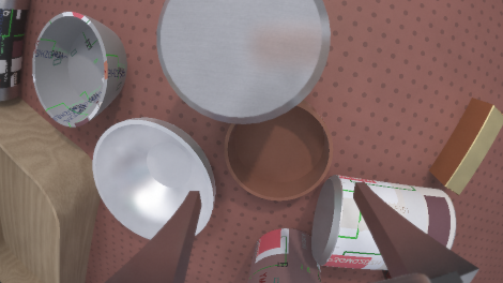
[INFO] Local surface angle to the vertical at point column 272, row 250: 0 degrees
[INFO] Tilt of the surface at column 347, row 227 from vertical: 62 degrees
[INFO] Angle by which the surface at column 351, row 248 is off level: 5 degrees
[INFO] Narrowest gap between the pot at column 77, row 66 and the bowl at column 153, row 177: 1.7 centimeters
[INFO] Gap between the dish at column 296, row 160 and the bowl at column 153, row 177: 1.2 centimeters
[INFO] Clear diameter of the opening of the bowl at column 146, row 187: 10.6 centimeters
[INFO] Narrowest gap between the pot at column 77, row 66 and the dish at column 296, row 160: 10.1 centimeters
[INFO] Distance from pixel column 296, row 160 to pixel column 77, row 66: 23.2 centimeters
